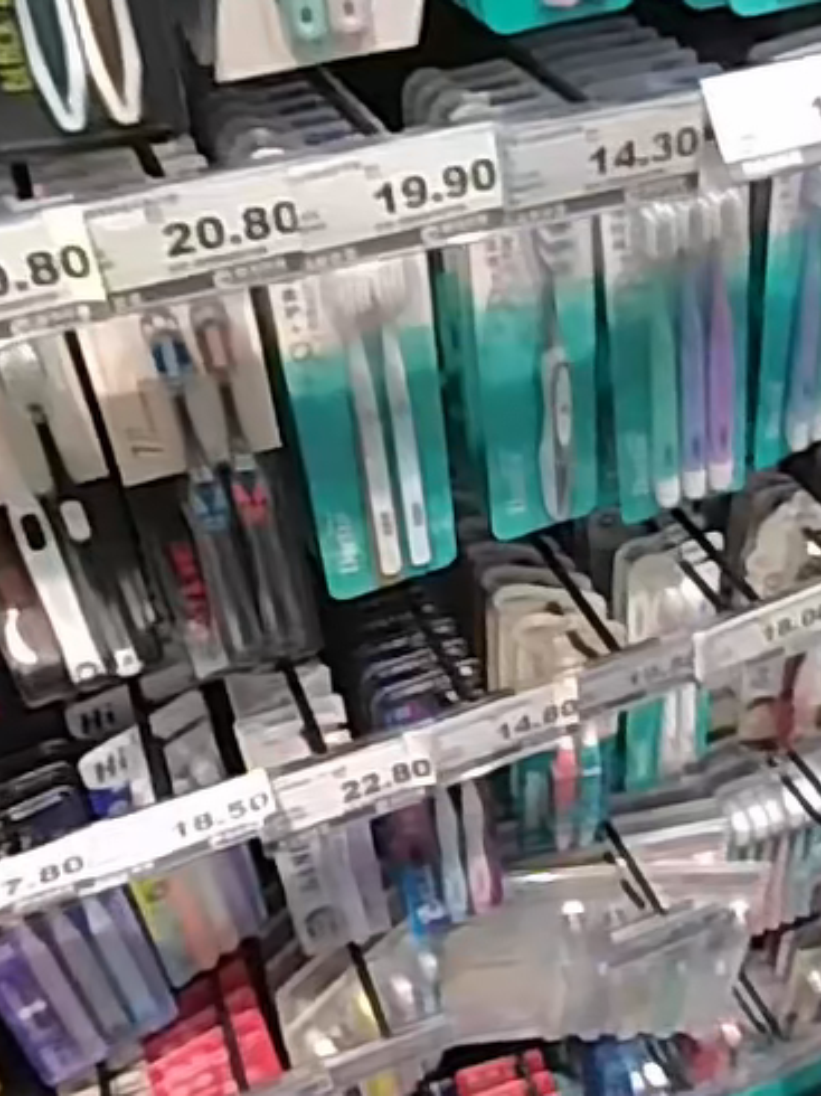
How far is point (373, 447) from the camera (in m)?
0.584
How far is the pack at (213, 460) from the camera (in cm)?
55.6
